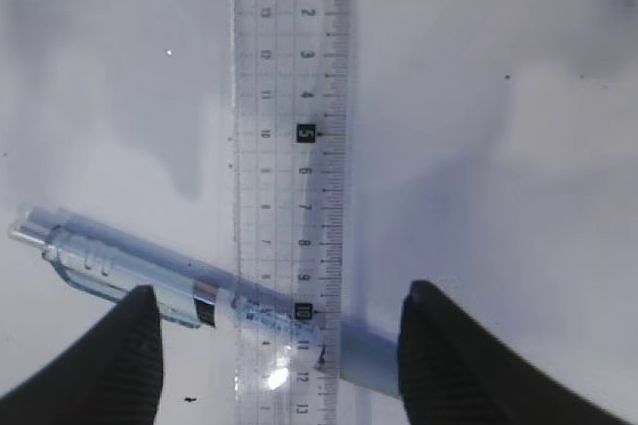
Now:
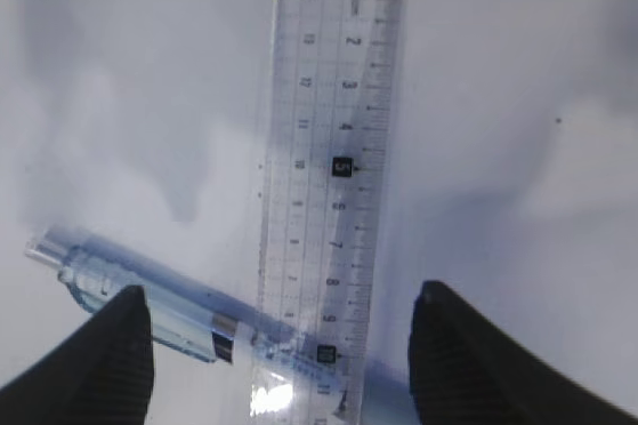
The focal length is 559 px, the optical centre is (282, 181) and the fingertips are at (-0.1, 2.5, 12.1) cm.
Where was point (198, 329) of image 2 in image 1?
[180, 297]
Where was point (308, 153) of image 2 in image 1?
[273, 122]
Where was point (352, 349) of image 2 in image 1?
[327, 304]
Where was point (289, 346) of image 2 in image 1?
[268, 307]
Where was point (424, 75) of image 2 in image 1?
[378, 41]
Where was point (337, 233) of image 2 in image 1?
[306, 196]
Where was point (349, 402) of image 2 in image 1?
[328, 355]
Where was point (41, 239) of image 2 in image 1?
[24, 221]
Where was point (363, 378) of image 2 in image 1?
[340, 331]
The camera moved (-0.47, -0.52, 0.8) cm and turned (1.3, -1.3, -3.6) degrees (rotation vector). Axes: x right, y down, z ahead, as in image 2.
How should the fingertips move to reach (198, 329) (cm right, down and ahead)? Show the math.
In image 1: (180, 297)
Lens distortion: small
Corrected for the turn = (180, 297) rotated by (-1.3, 1.3, 3.6) degrees = (185, 304)
Shift in y = 304 - 329 = -25 px
Pixels from centre = 304 - 181 = 123 px
Depth = (focal length · move down - pixels from centre · move ahead) / shift = (559 · (-0.52) - 123 · 0.8) / (-25) = (-290.68 - 98.4) / (-25) = -389.08 / (-25) = 15.6 cm
Right of the camera = (x - centre x) · depth / focal length = (198 - 282) · 15.6 / 559 = -2.3 cm
Down from the camera = (y - centre y) · depth / focal length = (329 - 181) · 15.6 / 559 = 4.1 cm
From the fingertips = (right, down, depth) - fingertips = (-2.3, 4.1, 15.6) - (-0.1, 2.5, 12.1) = (-2.2, 1.6, 3.5) cm
Between the fingers? no
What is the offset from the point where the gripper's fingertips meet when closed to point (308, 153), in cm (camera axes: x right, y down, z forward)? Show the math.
In image 1: (273, 122)
Lens distortion: small
Corrected for the turn = (273, 122) rotated by (-1.3, 1.3, 3.6) degrees = (289, 135)
Shift in x = 289 - 308 = -19 px
Pixels from centre = 289 - 282 = 7 px
Depth = (focal length · move right - pixels from centre · move ahead) / shift = (559 · (-0.47) - 7 · 0.8) / (-19) = (-262.73 - 5.6) / (-19) = -268.33 / (-19) = 14.1 cm
Right of the camera = (x - centre x) · depth / focal length = (308 - 282) · 14.1 / 559 = 0.7 cm
Down from the camera = (y - centre y) · depth / focal length = (153 - 181) · 14.1 / 559 = -0.7 cm
From the fingertips = (right, down, depth) - fingertips = (0.7, -0.7, 14.1) - (-0.1, 2.5, 12.1) = (0.8, -3.2, 2.0) cm
Between the fingers? no
